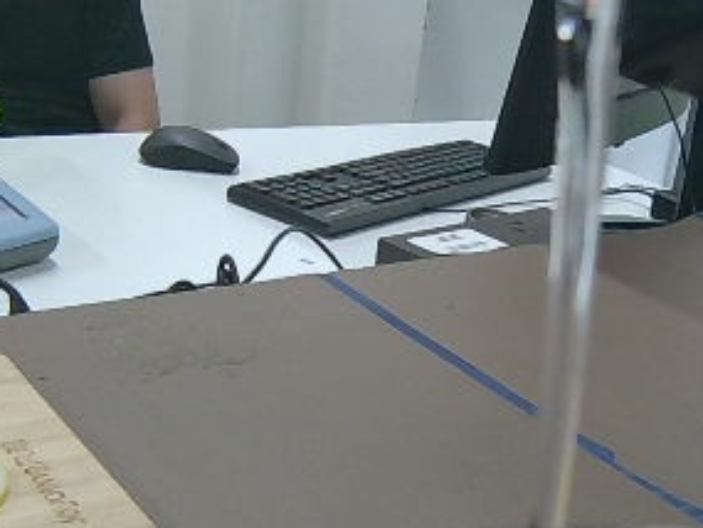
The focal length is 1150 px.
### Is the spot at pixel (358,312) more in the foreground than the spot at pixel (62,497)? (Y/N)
N

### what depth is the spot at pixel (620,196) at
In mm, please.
1409 mm

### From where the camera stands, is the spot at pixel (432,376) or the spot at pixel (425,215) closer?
The spot at pixel (432,376)

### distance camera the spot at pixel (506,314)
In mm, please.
740 mm

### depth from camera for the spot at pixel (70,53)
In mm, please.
1575 mm

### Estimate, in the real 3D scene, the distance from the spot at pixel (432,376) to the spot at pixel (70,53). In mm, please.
1074 mm

